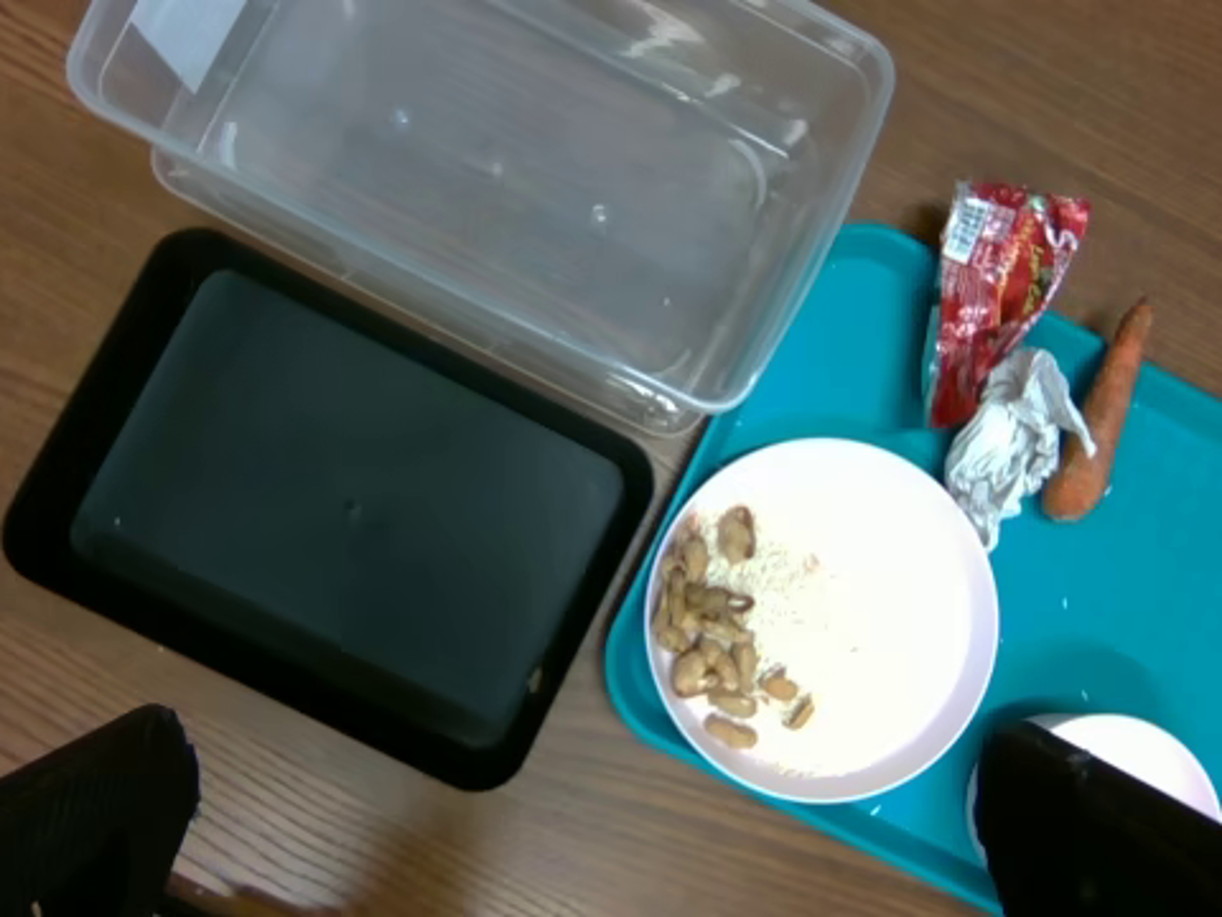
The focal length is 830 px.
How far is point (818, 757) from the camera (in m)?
0.44
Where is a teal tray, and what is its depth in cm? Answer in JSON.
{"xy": [1159, 597], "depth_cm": 46.0}
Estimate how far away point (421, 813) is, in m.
0.42
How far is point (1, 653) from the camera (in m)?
0.41
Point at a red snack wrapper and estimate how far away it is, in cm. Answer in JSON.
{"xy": [1011, 233], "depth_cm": 42.5}
